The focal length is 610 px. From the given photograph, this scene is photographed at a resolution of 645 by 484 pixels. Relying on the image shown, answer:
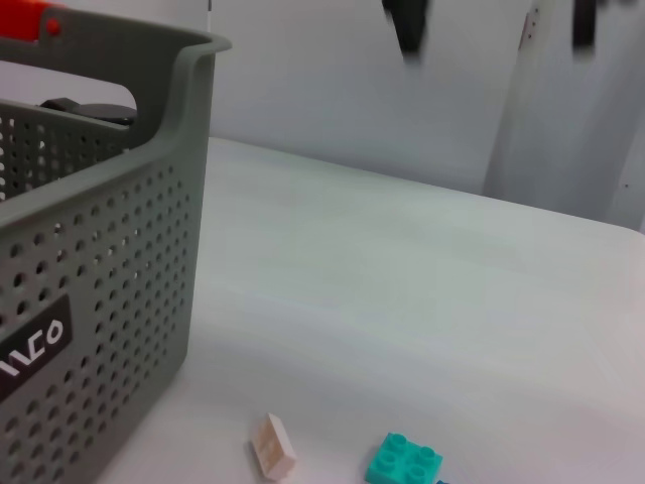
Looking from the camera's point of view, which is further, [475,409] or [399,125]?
[399,125]

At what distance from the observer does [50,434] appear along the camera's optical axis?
233 millimetres

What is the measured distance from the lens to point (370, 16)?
773 millimetres

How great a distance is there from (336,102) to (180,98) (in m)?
0.578

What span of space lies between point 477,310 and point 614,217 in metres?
0.423

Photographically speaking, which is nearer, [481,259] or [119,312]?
[119,312]

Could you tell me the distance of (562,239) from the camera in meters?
0.672

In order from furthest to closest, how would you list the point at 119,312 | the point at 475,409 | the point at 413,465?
1. the point at 475,409
2. the point at 413,465
3. the point at 119,312

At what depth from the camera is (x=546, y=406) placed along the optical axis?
39.3cm

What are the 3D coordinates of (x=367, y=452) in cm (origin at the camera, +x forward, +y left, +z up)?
(33.4, -2.8, -11.2)

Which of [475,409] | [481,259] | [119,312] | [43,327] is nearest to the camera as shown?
[43,327]

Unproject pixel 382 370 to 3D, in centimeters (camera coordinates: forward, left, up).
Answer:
(40.5, -4.4, -8.2)

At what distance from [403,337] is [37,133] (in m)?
0.281

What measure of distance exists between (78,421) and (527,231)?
0.549 m

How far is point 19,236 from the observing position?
0.188 meters

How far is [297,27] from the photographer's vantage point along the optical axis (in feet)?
2.608

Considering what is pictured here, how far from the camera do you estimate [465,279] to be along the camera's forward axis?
0.548 m

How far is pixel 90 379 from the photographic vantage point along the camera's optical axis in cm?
25.2

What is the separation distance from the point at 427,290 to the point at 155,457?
0.280 metres

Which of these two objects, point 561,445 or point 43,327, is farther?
point 561,445

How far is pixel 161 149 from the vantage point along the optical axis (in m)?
0.256

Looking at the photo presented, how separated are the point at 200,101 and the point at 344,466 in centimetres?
19.9

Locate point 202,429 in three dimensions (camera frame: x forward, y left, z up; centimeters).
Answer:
(33.3, 6.1, -9.9)
